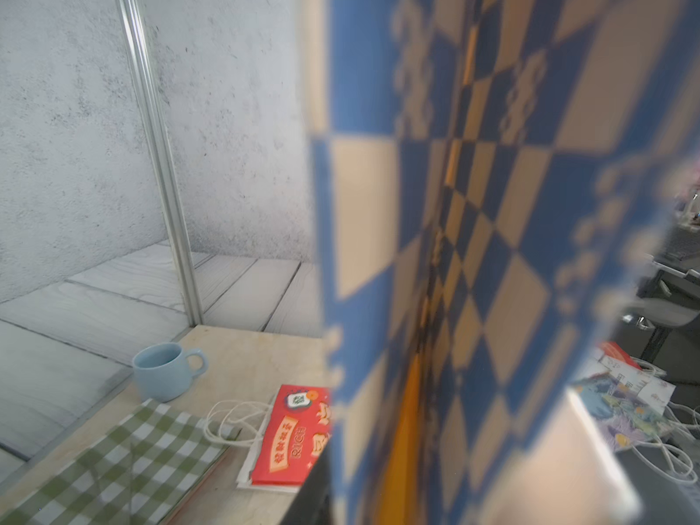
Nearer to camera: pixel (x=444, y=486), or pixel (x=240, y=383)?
pixel (x=444, y=486)
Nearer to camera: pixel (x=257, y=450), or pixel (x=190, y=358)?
pixel (x=257, y=450)
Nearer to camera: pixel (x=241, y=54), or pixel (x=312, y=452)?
pixel (x=312, y=452)
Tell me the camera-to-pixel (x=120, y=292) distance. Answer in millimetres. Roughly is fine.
720 mm
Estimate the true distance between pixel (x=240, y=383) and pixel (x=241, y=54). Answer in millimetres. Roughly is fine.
688 mm
